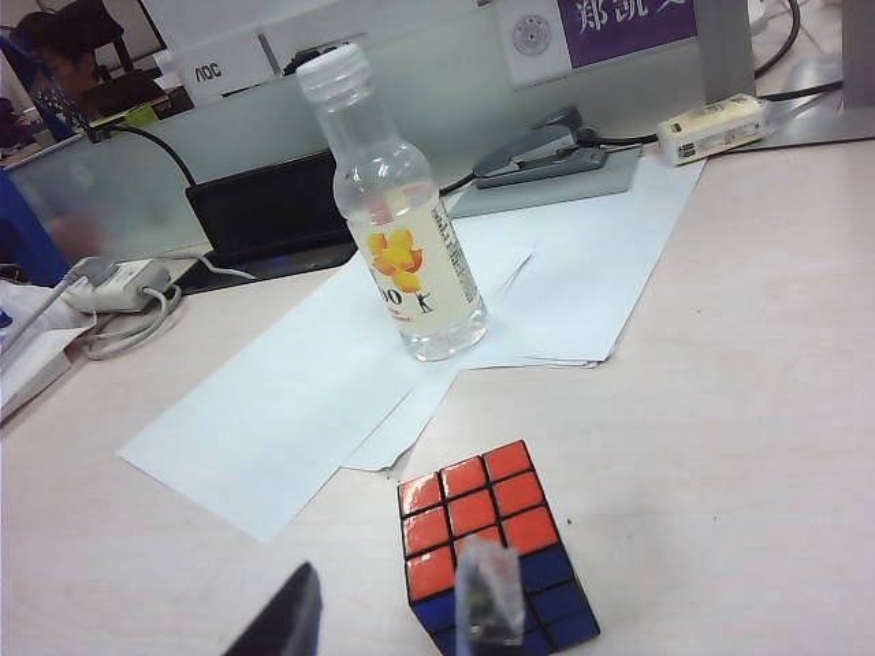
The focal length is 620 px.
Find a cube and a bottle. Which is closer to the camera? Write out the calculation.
Cube: pixel (487, 498), depth ~ 23.7 cm
Bottle: pixel (387, 197), depth ~ 36.9 cm
Depths: 23.7 < 36.9
Closer: cube
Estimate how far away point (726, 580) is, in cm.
24.0
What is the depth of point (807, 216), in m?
0.418
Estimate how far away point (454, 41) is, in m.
0.616
